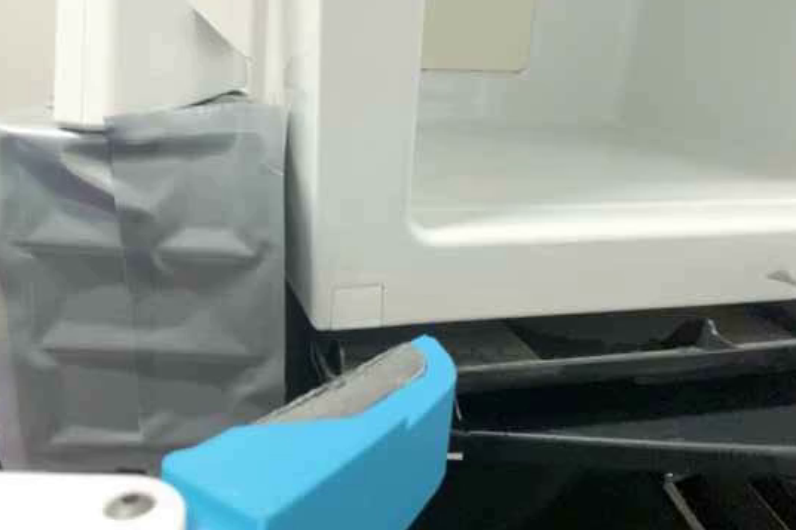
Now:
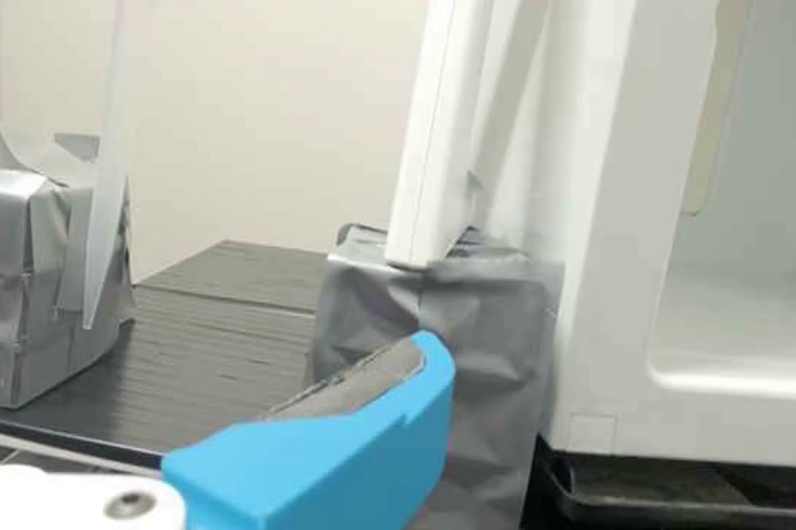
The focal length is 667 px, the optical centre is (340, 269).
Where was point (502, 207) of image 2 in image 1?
[270, 64]
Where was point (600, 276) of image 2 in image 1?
[340, 122]
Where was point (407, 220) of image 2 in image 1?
[72, 66]
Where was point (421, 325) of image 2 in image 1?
[120, 205]
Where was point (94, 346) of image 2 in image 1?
out of view
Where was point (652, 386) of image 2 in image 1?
[416, 247]
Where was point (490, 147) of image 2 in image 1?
out of view
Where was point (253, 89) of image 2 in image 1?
out of view
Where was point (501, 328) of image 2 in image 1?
[219, 196]
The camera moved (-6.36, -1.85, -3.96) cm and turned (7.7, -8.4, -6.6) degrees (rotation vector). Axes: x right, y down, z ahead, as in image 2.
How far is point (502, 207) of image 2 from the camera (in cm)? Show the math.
Same point in image 1: (270, 64)
Lens distortion: small
With the camera's turn undone = (270, 64) rotated by (-7.7, 8.4, 6.6) degrees = (387, 158)
Shift in x = 387 − 502 = -115 px
Pixels from centre = 387 − 340 = 47 px
Depth = (focal length × move right − pixels from centre × move ahead) ÷ shift = (667 × (-6.36) − 47 × (-3.96)) ÷ (-115) = (-4242.12 − (-186.12)) ÷ (-115) = -4056 ÷ (-115) = 35.3 cm
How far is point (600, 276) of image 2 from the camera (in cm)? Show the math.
Same point in image 1: (340, 122)
Lens distortion: small
With the camera's turn undone = (340, 122) rotated by (-7.7, 8.4, 6.6) degrees = (449, 219)
Shift in x = 449 − 600 = -151 px
Pixels from centre = 449 − 340 = 109 px
Depth = (focal length × move right − pixels from centre × move ahead) ÷ shift = (667 × (-6.36) − 109 × (-3.96)) ÷ (-151) = (-4242.12 − (-431.64)) ÷ (-151) = -3810.48 ÷ (-151) = 25.2 cm
